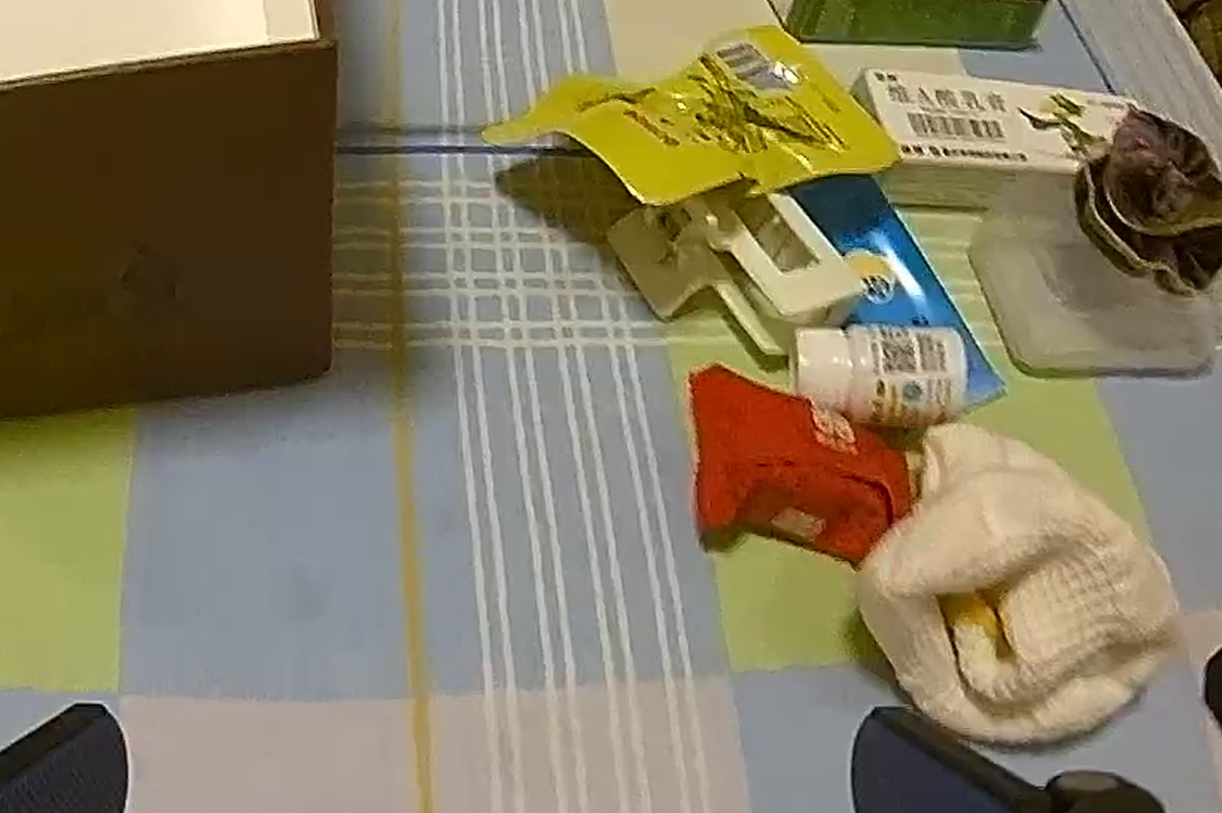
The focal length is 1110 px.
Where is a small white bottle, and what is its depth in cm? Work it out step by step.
Location: (884, 372)
Edges: (880, 325), (880, 426)
Size in the image = 426 - 325 = 101 px
Real size ≈ 2.8 cm
Depth = focal length * real size / size in the image = 1110 * 2.8 / 101 = 30.8 cm
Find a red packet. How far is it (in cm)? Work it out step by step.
Location: (781, 468)
Edges: (789, 543), (807, 398)
Size in the image = sqrt((807 - 789)^2 + (543 - 398)^2) = 146 px
Real size ≈ 3.8 cm
Depth = focal length * real size / size in the image = 1110 * 3.8 / 146 = 28.9 cm
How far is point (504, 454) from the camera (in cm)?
29.3
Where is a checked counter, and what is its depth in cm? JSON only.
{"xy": [218, 571], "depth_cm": 26.7}
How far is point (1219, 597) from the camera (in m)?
0.293
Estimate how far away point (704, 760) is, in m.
0.256
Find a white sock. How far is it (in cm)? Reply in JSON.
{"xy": [1026, 618], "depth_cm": 23.6}
